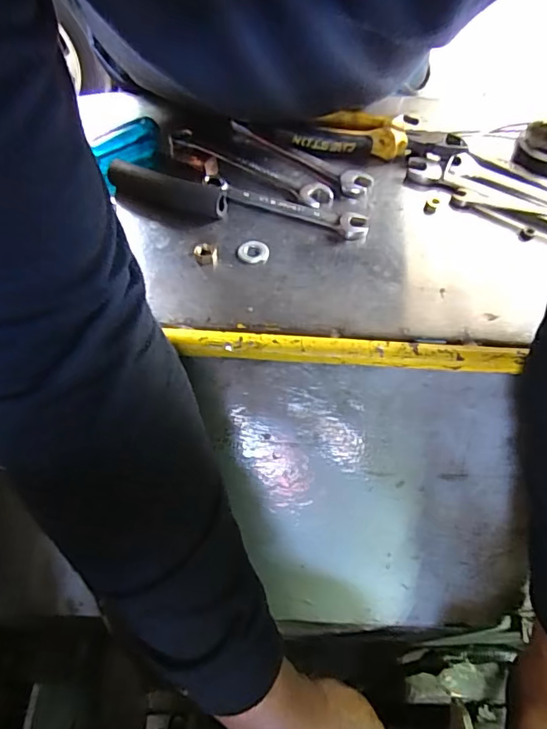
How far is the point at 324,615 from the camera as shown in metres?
0.37

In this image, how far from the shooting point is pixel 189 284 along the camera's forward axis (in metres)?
0.33

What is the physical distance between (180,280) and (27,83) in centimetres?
16.9

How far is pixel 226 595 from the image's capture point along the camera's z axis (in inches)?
10.27

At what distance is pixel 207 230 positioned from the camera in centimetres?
35.7

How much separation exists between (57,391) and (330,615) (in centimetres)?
27.9

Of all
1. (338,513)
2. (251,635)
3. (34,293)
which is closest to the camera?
(34,293)

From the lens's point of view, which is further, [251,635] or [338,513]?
[338,513]

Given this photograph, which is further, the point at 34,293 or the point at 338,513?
the point at 338,513

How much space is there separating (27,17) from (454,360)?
0.26 m

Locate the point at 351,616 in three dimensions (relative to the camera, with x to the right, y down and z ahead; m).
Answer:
(0.060, 0.195, 0.375)

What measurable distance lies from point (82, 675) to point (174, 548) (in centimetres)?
27.5

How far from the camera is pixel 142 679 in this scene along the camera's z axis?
460 mm

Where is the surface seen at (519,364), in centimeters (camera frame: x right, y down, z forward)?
(15.0, 0.0, 29.8)

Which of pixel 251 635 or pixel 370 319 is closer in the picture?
pixel 251 635

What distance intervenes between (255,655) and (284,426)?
135 mm

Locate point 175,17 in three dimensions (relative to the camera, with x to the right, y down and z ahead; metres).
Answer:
(-0.047, -0.166, 0.233)

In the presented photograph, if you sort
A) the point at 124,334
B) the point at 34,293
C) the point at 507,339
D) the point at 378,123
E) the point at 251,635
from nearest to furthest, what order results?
1. the point at 34,293
2. the point at 124,334
3. the point at 251,635
4. the point at 507,339
5. the point at 378,123

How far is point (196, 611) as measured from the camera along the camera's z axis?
0.830ft

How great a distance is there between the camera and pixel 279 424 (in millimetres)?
332

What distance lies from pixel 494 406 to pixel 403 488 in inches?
3.31

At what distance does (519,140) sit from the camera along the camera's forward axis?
1.358 feet

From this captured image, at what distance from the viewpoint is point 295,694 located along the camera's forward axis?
0.28 metres
